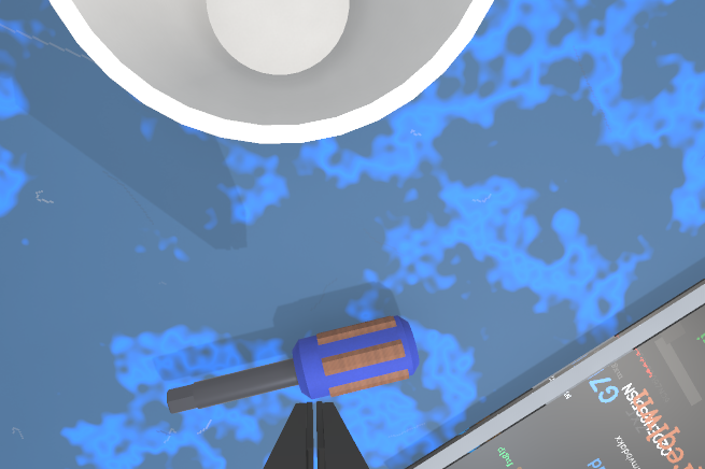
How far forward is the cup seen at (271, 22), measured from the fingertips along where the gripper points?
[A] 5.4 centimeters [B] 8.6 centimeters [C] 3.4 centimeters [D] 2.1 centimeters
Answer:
A
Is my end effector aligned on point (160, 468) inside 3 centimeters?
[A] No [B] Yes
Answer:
A
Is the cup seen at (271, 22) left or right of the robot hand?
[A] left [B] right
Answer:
A
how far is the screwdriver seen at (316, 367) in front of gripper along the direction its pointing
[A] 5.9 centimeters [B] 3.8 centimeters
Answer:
B
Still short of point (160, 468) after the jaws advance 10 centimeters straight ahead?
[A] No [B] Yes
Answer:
A
